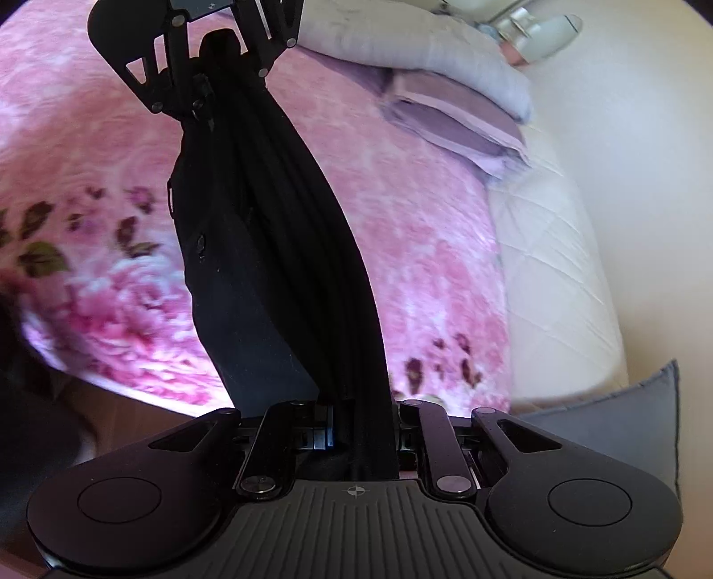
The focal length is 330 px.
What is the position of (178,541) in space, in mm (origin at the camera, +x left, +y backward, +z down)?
(27, -38, 37)

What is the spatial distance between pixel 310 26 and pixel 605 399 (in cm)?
107.6

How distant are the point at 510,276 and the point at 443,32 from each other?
0.738 metres

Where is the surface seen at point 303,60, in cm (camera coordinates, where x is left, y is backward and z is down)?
(11.7, -66.2, -61.8)

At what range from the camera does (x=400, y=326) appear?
519 mm

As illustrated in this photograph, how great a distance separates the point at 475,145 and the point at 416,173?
295 millimetres

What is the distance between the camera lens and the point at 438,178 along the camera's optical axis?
77.2 cm

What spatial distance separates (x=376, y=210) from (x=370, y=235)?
0.065 m

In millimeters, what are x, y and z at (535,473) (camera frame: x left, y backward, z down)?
(-38, -55, 34)

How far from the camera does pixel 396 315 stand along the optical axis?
52.2 centimetres

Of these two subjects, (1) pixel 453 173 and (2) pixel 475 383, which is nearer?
(2) pixel 475 383

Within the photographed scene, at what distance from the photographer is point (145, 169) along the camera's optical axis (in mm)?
374

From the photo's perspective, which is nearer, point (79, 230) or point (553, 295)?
point (79, 230)

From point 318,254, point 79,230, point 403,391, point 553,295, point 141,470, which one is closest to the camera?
point 141,470

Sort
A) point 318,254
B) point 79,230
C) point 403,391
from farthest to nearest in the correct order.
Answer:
point 403,391, point 79,230, point 318,254

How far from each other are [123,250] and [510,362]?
0.734 m

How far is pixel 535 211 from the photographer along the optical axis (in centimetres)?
78.7

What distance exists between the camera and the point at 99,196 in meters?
0.327

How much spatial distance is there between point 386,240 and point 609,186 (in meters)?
0.799

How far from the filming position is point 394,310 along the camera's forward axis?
52.3 centimetres

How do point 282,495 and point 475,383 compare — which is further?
point 475,383

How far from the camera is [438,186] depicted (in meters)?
0.756

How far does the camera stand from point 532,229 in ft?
2.548
